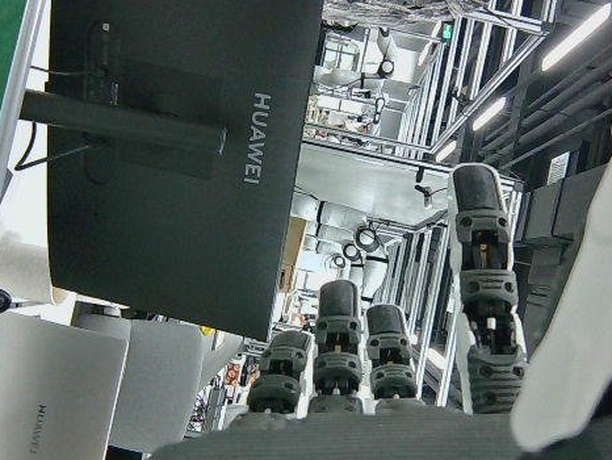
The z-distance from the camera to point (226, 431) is 0.123 metres.
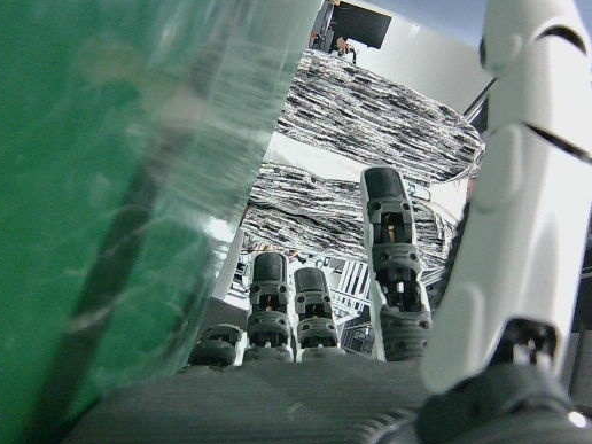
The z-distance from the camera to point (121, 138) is 0.084 metres.
